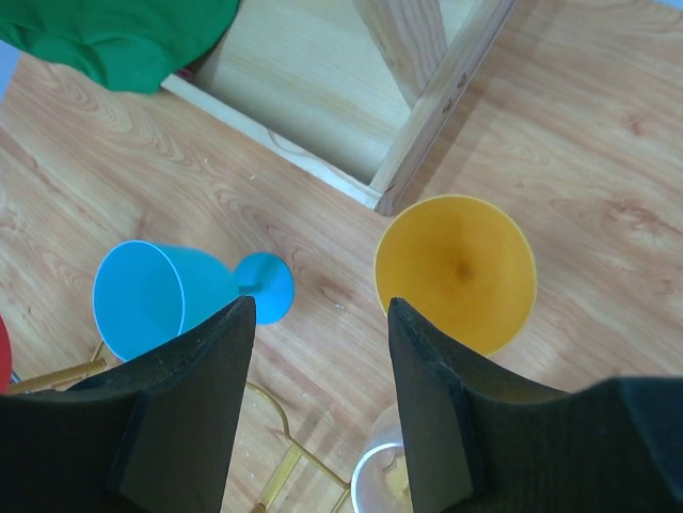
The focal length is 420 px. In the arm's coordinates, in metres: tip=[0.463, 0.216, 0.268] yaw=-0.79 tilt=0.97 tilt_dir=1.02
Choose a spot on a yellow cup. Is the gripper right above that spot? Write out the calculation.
Yellow cup: pixel (454, 255)
Going straight down, the gripper lands at: (374, 299)
Error right in the image ≈ 0.036 m
Error up in the image ≈ 0.028 m
Image right, in the arm's axes = (cos(yaw), sin(yaw)) = (cos(-0.79), sin(-0.79)) = (0.704, -0.710)
Image up, in the arm's axes = (-sin(yaw), cos(yaw)) = (0.710, 0.704)
Move = error right × image right + error up × image up = 0.036 × (0.704, -0.710) + 0.028 × (0.710, 0.704) = (0.045, -0.006) m
Goal = tip + move = (0.463, 0.216) + (0.045, -0.006) = (0.508, 0.210) m
Length of the move = √(0.045² + (-0.006)²) = 0.045 m
Lined up (within 0.02 m)? 0.045 ≥ 0.02, so no
